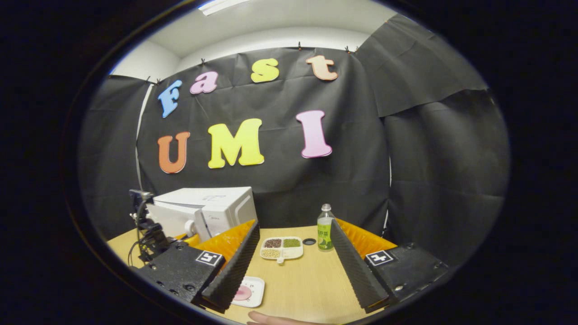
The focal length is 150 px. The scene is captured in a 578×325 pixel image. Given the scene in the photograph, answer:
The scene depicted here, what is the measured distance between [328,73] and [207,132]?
882 mm

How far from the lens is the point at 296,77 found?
750mm

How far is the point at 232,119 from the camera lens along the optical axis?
0.774 metres

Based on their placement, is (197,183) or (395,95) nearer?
(395,95)

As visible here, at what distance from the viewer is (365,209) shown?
2.343 ft

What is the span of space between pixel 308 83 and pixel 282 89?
0.164 m

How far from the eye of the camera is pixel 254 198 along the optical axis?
761mm

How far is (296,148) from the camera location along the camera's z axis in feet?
2.459

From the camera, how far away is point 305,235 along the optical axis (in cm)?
54.8

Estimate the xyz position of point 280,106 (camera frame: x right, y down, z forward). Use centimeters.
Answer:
(-5.9, -37.7, 76.4)

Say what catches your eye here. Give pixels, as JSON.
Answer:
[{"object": "light wooden table", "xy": [307, 280]}, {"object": "white cord", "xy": [141, 114]}, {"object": "pale wall", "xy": [280, 38]}, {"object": "bright strip light", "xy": [223, 5]}]

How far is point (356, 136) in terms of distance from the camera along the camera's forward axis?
2.345 feet

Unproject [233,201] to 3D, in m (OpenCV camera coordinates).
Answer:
(-0.180, 0.129, 0.424)

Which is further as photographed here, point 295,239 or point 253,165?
point 253,165

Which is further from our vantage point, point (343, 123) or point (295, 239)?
point (343, 123)

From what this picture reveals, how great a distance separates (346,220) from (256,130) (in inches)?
30.11

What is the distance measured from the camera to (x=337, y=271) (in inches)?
11.46

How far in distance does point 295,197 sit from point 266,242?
1.058ft
